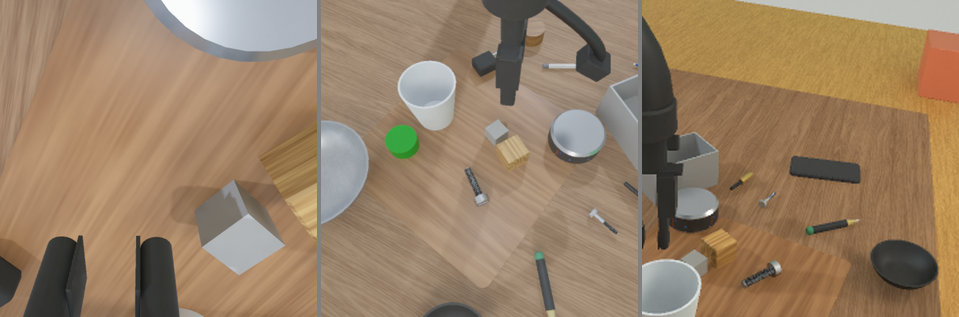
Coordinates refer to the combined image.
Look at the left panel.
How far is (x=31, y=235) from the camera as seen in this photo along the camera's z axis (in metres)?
0.178

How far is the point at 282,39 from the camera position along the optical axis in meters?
0.098

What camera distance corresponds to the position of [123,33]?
0.421 ft

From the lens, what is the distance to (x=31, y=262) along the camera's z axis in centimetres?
18.8

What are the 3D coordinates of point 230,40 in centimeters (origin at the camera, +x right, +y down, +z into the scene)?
(2.1, -3.5, 9.8)

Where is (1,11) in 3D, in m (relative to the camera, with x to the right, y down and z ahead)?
(-0.061, -0.057, 0.124)

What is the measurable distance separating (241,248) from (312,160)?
5.0 centimetres

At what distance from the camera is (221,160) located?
158 mm

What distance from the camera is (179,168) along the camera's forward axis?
0.160m

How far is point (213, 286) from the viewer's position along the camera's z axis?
0.665 ft

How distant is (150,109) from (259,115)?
0.049 m

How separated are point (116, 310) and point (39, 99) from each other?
14.6cm

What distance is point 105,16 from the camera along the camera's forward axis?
12.5cm

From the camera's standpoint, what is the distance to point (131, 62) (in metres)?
0.134

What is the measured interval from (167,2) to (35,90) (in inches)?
2.90

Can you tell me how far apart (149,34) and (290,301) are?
18.4 centimetres

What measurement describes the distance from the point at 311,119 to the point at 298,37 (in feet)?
0.200

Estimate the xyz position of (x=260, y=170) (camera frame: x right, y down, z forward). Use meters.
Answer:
(0.050, 0.006, 0.162)
